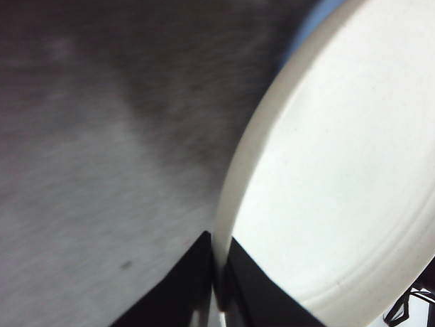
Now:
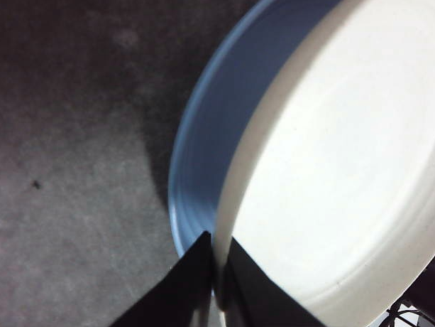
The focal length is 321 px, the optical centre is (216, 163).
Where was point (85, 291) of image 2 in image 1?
[201, 182]
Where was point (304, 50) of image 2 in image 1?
moved
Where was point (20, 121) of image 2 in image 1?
[193, 43]
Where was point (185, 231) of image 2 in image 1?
hidden
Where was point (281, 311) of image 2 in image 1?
on the gripper
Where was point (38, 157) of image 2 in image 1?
[197, 70]
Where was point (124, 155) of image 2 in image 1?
[239, 81]
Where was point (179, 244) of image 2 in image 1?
hidden
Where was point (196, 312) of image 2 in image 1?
on the gripper
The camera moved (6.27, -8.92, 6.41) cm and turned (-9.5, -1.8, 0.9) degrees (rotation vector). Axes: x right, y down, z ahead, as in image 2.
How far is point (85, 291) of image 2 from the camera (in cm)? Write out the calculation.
Match in image 1: (201, 182)
Lens distortion: small
Corrected for the turn = (201, 182) rotated by (9.5, 1.8, -0.9) degrees = (211, 129)
Disparity in y = 129 - 291 = -162 px
Pixels from centre = 129 - 163 = -34 px
Depth = (focal length · move down - pixels from centre · move ahead) / disparity = (321 · (-8.92) - (-34) · 6.41) / (-162) = (-2863.32 - (-217.94)) / (-162) = -2645.38 / (-162) = 16.3 cm
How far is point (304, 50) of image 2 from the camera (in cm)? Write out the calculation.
Match in image 1: it moved, so can't triangulate
Depth ≈ 8.5 cm
